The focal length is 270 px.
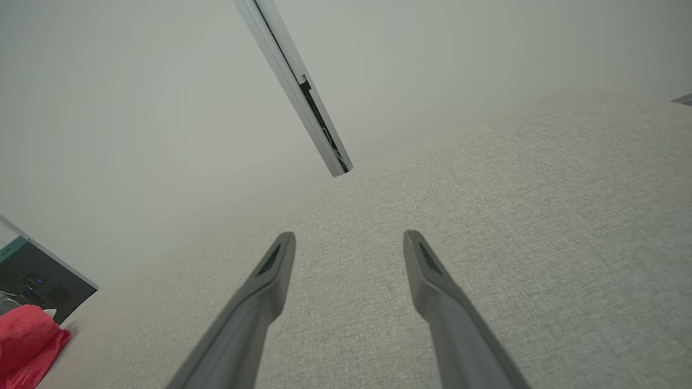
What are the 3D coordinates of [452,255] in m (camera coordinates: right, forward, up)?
(0.084, 0.212, -0.032)

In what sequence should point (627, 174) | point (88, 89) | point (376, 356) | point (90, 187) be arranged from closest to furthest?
point (376, 356) < point (627, 174) < point (88, 89) < point (90, 187)

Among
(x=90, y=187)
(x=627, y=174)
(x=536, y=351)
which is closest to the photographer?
(x=536, y=351)

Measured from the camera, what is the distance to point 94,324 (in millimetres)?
410

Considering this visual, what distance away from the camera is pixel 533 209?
0.708 feet

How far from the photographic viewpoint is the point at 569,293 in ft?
0.523

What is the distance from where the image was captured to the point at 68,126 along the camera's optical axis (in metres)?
0.644

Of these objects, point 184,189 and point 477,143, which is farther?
point 184,189

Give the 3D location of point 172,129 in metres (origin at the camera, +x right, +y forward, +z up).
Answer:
(-0.437, 0.662, 0.212)

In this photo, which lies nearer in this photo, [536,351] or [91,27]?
[536,351]

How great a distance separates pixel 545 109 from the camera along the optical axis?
337 mm

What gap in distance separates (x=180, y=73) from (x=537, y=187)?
0.718 m

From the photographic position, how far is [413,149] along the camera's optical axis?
405 millimetres

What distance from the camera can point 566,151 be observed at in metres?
0.254

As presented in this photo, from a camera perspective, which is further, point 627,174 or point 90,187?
point 90,187

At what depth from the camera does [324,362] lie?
0.622 ft

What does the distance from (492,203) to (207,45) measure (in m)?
0.651

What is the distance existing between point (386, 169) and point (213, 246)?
0.299 metres

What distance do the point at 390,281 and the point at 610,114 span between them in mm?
301

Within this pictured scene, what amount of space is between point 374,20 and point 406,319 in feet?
1.996

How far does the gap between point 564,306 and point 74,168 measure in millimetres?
1046

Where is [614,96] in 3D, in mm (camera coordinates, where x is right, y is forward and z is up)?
(314, 299, 138)

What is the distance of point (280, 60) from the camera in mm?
594
